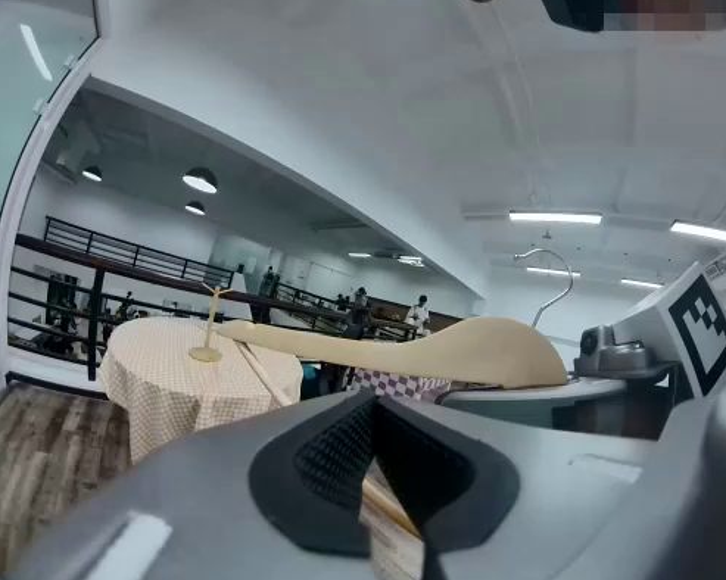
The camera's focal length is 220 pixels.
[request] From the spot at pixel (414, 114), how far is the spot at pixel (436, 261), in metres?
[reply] Going straight from the spot at pixel (414, 114) to the spot at pixel (436, 261) covers 2.38 m.
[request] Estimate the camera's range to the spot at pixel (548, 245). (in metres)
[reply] The camera sees the spot at pixel (548, 245) at a depth of 4.27 m.
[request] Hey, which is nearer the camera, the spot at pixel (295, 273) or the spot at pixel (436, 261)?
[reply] Depth-wise, of the spot at pixel (295, 273) and the spot at pixel (436, 261), the nearer is the spot at pixel (436, 261).
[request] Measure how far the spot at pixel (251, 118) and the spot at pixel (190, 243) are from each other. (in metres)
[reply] The vector from the spot at pixel (251, 118) to the spot at pixel (190, 243) has a length of 6.31 m.
